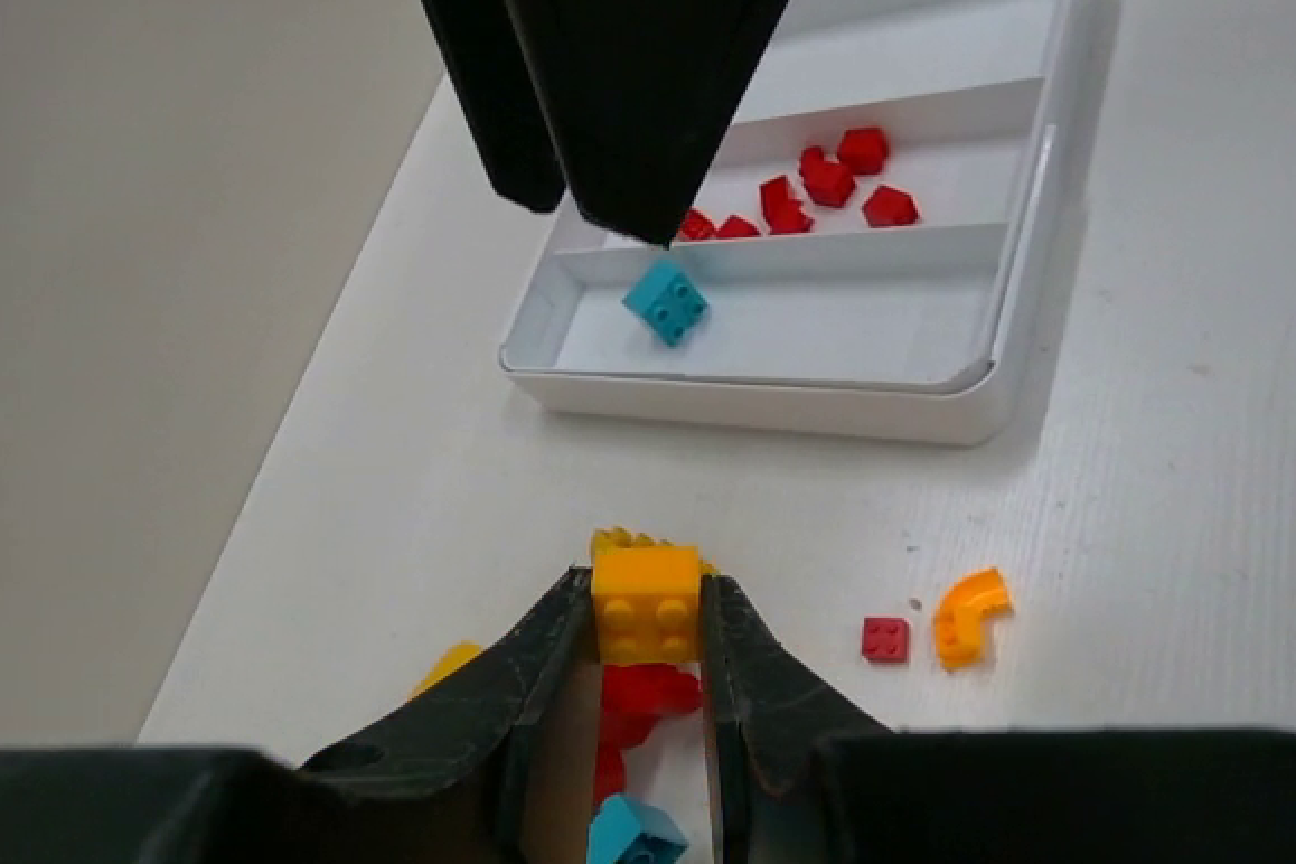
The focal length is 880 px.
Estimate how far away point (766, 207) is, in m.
0.46
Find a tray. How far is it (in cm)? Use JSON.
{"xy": [744, 395], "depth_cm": 39.7}
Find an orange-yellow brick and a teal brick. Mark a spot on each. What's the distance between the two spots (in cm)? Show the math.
Orange-yellow brick: at (645, 600), depth ≈ 12.8 cm
Teal brick: at (668, 301), depth ≈ 45.0 cm
Offset in the image plane ≈ 11.5 cm
Depth offset = 45.0 − 12.8 = 32.2 cm
Distance = √(offset in the image plane² + depth offset²) = √(11.5² + 32.2²) = 34.2 cm
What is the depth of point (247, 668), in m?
0.54
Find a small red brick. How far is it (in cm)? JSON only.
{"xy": [887, 641], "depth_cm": 34.9}
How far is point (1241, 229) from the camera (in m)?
0.35
